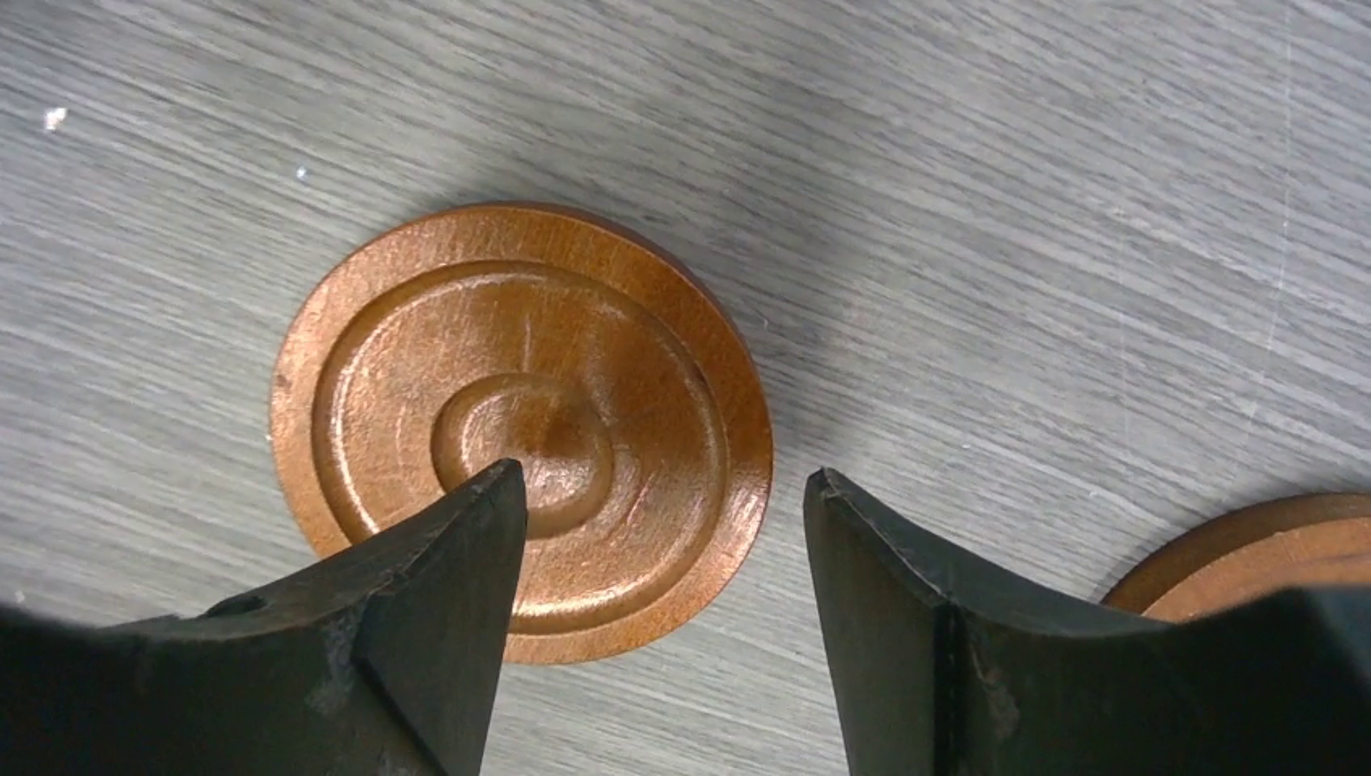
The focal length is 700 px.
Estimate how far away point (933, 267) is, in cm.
14.6
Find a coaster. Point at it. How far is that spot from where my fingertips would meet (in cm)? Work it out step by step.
Where the fingertips would meet: at (662, 481), depth ≈ 14.9 cm
Coaster: at (506, 335), depth ≈ 14.3 cm
Forward = object depth - fingertip depth = 14.3 - 14.9 = -0.6 cm
Right of the fingertips ≈ -3.2 cm
Down from the fingertips ≈ -3.1 cm
Distance = sqrt(forward^2 + right^2 + down^2) = sqrt((-0.6)^2 + (-3.2)^2 + (-3.1)^2) = 4.5 cm
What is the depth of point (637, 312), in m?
0.141
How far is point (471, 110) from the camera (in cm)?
13.6
